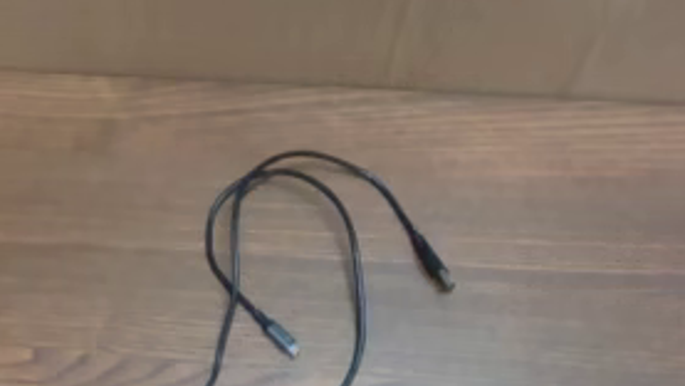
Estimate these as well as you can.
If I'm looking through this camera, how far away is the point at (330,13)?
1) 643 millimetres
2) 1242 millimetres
1
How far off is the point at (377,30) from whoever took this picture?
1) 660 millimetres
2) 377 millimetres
1
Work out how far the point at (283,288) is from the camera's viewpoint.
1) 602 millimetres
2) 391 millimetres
1
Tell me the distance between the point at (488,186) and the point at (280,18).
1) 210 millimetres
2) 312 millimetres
1
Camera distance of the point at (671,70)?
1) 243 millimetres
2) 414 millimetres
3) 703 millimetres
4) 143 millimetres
3
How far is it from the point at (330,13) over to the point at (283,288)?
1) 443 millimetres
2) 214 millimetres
2
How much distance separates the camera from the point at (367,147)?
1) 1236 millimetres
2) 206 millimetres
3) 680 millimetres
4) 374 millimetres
3
